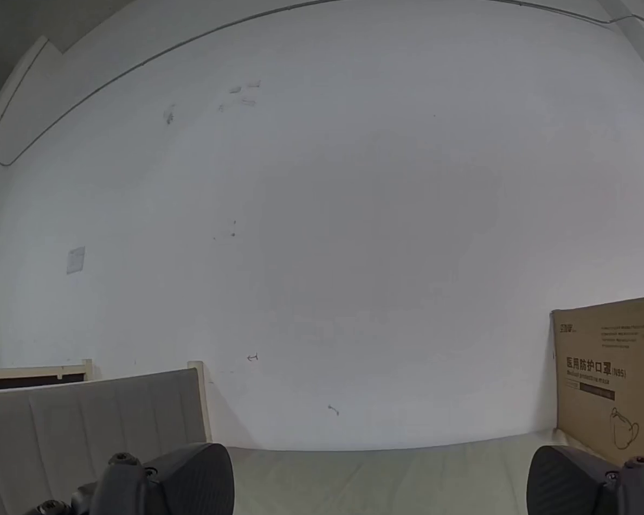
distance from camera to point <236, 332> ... 128.5 centimetres
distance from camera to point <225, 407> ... 121.5 centimetres
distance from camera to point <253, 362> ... 123.3 centimetres
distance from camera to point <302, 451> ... 106.9 centimetres
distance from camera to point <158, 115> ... 182.5 centimetres
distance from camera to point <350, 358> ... 114.2 centimetres
